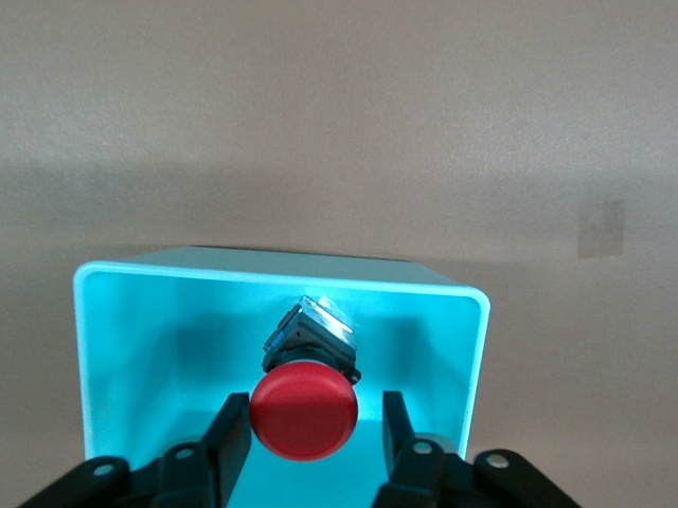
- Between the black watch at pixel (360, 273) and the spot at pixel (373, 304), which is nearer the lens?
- I don't see the black watch anywhere in the frame.
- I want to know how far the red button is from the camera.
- Approx. 14.2 centimetres.
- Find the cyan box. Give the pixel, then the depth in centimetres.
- (111, 349), 15.9 centimetres
